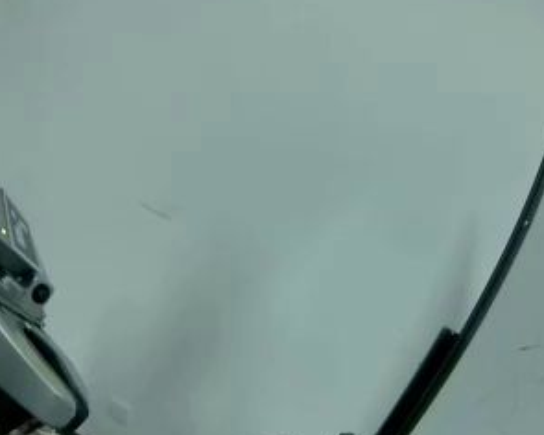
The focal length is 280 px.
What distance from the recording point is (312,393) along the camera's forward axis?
61.7 cm

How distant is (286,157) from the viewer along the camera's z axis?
27.70 inches

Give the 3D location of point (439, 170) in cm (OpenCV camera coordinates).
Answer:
(38.9, -13.0, 60.7)

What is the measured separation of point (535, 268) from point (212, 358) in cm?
74.3

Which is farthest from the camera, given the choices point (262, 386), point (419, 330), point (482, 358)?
point (262, 386)

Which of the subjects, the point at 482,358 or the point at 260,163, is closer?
the point at 482,358

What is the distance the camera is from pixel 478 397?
5.05 inches

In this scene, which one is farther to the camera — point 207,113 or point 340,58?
point 207,113

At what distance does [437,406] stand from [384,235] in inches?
19.16

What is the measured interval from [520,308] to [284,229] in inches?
22.18

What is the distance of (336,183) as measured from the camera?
66.6 centimetres

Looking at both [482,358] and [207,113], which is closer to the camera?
[482,358]

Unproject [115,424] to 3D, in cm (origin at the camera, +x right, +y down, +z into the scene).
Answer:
(-59.5, 68.2, 76.8)

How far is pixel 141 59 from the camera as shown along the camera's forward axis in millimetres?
862

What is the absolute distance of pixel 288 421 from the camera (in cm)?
62.3

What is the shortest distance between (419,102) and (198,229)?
63.9 cm

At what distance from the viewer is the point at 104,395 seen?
0.787m

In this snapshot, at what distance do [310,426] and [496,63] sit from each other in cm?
111.6

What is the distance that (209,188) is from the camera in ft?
2.448

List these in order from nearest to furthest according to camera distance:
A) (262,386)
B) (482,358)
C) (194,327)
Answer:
(482,358) → (262,386) → (194,327)

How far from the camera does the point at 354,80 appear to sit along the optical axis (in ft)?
2.244

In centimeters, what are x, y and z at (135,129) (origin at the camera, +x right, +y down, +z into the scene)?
(-40.2, -27.0, 83.2)

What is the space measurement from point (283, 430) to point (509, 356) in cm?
72.0
